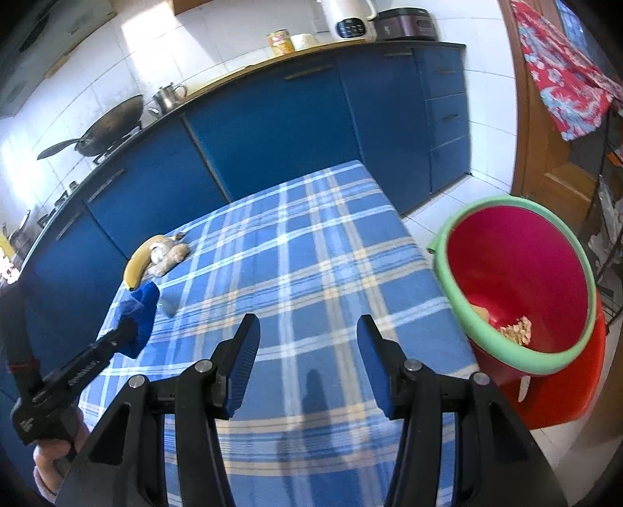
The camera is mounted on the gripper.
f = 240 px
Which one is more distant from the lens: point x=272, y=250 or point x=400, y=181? Point x=400, y=181.
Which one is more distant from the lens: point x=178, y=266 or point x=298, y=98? Point x=298, y=98.
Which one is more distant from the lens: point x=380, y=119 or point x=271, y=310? Point x=380, y=119.
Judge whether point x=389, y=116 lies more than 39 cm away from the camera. Yes.
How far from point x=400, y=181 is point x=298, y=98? 55.9 cm.
